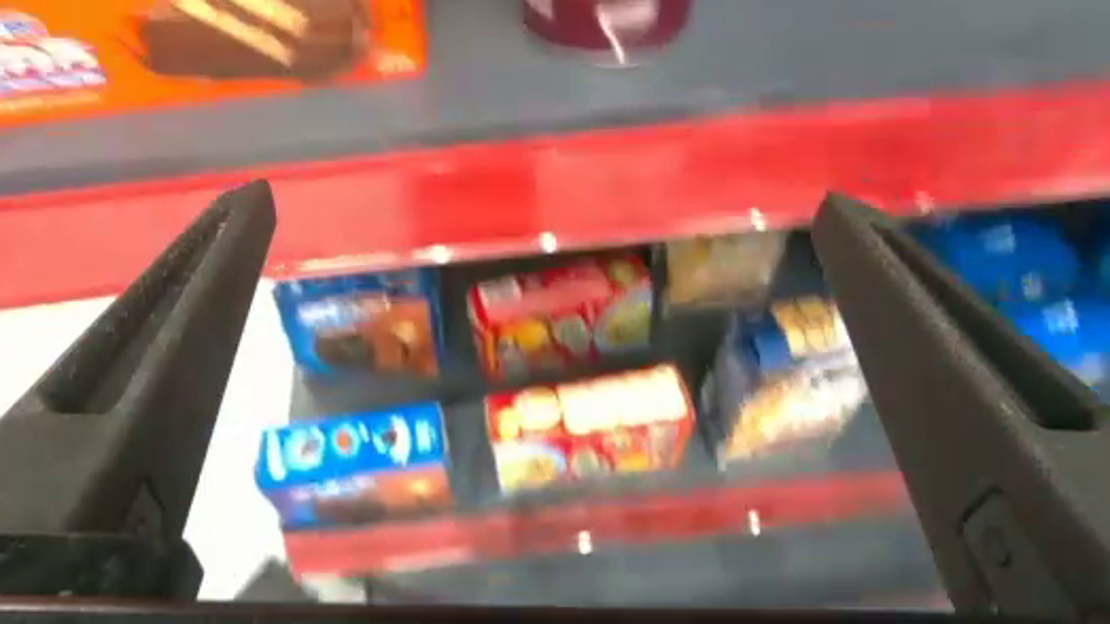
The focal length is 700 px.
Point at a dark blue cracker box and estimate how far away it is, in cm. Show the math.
Pixel: (353, 468)
Opposite edges: (259, 484), (447, 453)
Span in pixels = √((447 − 259)² + (484 − 453)²) = 191 px
Real span ≈ 13.3 cm
Distance from the camera = focal length × real span / span in pixels = 700 × 13.3 / 191 = 48.7 cm
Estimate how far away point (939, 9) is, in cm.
25.9
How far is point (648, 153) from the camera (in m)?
0.232
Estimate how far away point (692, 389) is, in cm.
58.1
